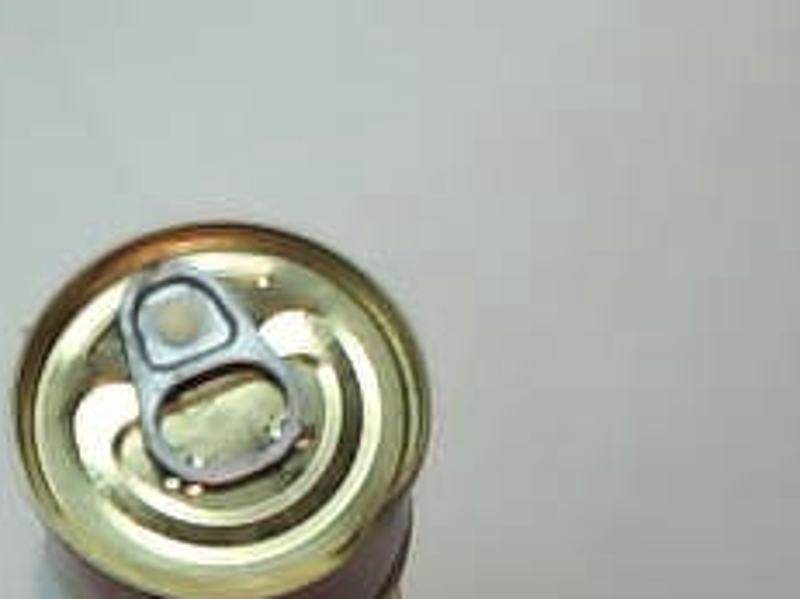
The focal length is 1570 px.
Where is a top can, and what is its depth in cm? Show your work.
Location: (223, 386)
Endpoints: (15, 413), (427, 413)
Apparent span = 427 - 15 = 412 px
Physical span ≈ 5.2 cm
Distance from the camera = focal length * physical span / apparent span = 1570 * 5.2 / 412 = 19.8 cm
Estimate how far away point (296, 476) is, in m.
0.194
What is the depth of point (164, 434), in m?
0.196
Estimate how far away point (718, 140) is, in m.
0.350
